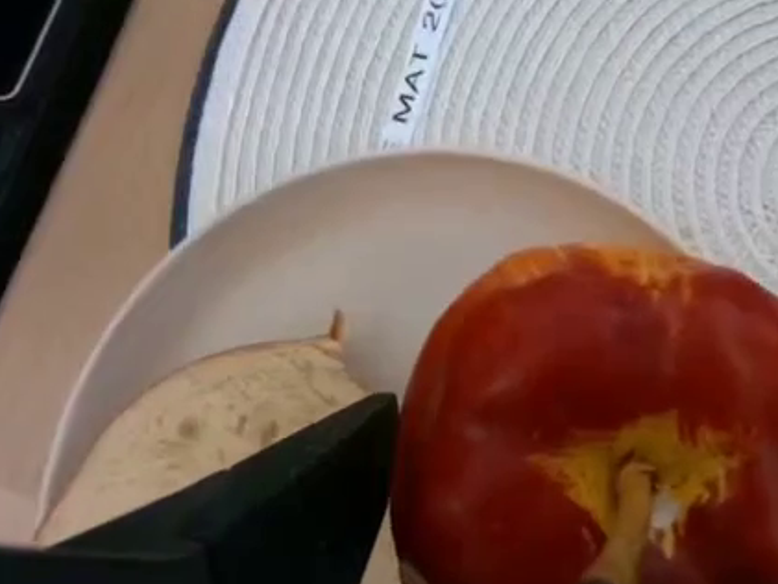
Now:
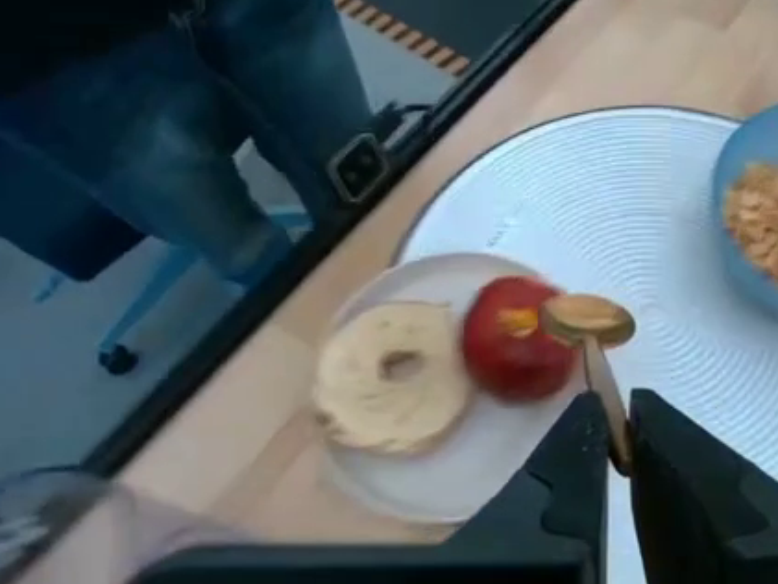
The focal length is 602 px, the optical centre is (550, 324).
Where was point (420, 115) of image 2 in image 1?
out of view
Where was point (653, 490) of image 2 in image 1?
on the gripper
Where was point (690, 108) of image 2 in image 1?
out of view
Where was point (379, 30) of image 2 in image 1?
out of view
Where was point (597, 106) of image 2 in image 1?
out of view
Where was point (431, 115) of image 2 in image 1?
out of view
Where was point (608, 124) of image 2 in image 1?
out of view
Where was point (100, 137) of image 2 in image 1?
out of view
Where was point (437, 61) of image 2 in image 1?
out of view
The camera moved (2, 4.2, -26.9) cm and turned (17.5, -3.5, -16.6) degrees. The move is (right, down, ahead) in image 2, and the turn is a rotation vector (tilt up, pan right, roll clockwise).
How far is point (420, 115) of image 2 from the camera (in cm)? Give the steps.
Same point in image 1: out of view, so can't triangulate
Estimated depth ≈ 51.7 cm
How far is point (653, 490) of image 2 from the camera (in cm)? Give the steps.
Same point in image 1: it moves with the camera, so can't triangulate
Estimated depth ≈ 8.2 cm
